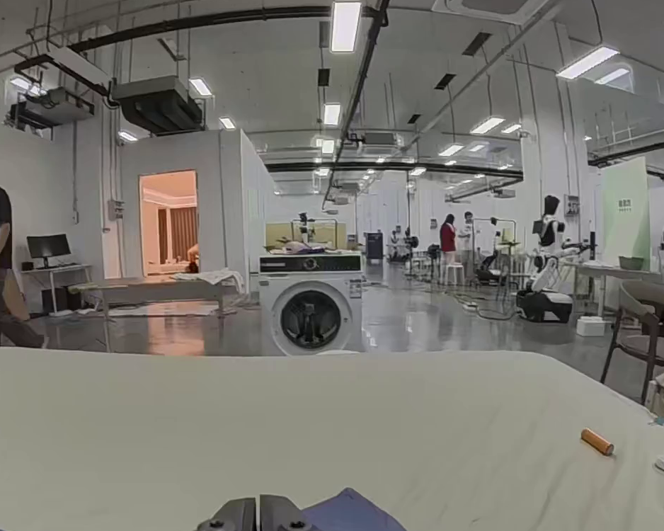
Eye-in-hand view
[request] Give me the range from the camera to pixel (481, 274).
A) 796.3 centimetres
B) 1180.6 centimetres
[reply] A
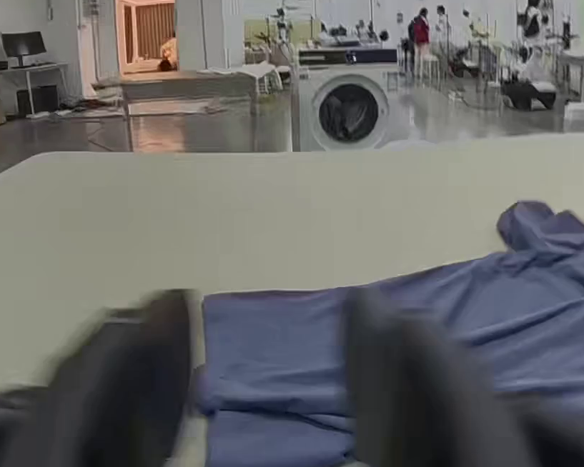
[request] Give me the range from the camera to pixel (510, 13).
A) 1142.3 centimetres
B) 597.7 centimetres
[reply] B
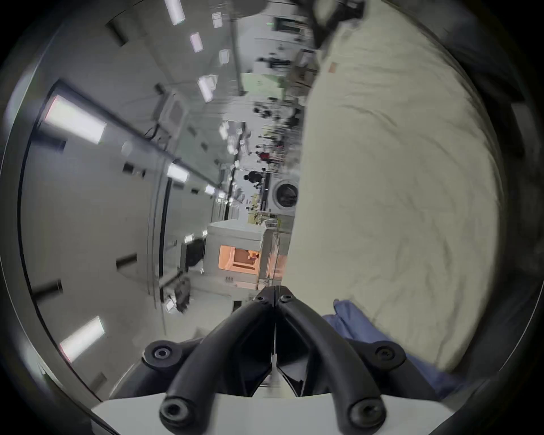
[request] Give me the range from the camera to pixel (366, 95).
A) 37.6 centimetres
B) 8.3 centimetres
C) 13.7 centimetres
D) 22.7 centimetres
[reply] A
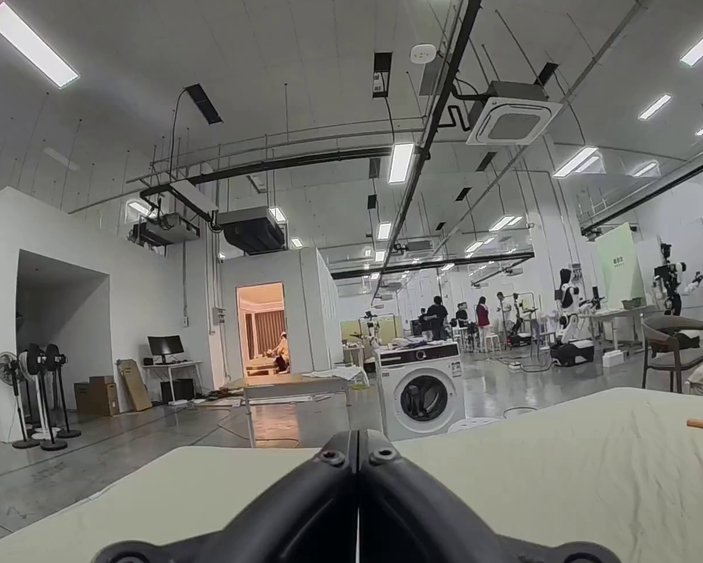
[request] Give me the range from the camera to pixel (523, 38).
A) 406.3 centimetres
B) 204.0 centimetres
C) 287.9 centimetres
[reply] A
